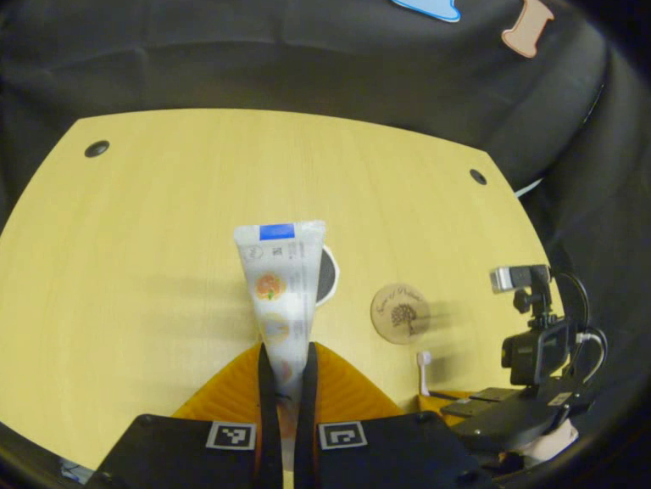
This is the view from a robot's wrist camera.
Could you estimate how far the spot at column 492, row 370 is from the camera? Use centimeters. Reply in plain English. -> The spot at column 492, row 370 sits 37.0 cm from the camera.
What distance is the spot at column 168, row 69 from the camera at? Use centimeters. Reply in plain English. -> The spot at column 168, row 69 appears at a camera distance of 45.8 cm.
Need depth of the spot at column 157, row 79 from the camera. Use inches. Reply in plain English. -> The range from the camera to the spot at column 157, row 79 is 18.7 in.
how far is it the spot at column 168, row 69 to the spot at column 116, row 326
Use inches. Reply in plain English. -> The 3D distance between the spot at column 168, row 69 and the spot at column 116, row 326 comes to 26.4 in.
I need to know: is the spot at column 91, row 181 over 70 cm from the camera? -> no
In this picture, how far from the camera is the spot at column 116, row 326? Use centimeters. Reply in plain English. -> From the lens, the spot at column 116, row 326 is about 27.1 cm away.
